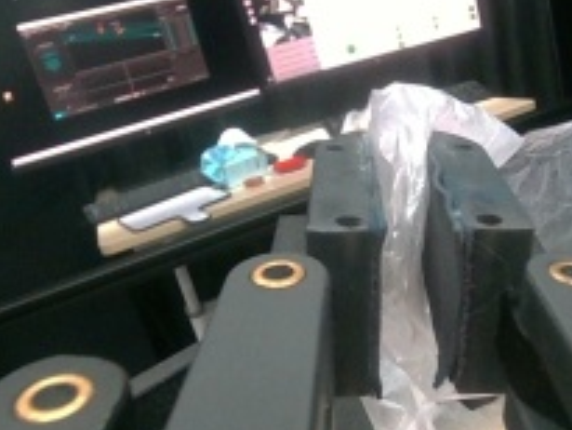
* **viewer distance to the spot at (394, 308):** 11 centimetres.
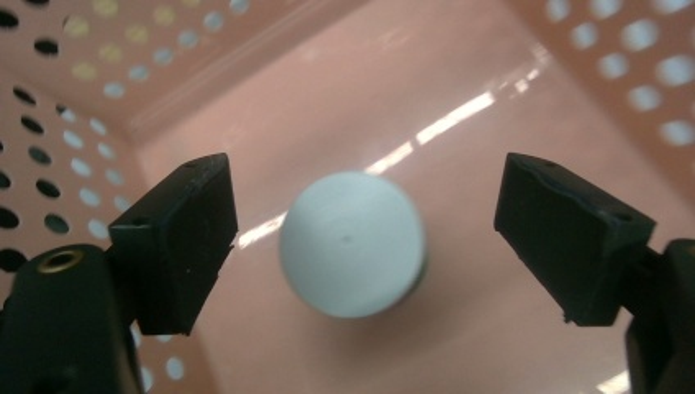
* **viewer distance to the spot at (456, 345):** 16 centimetres.
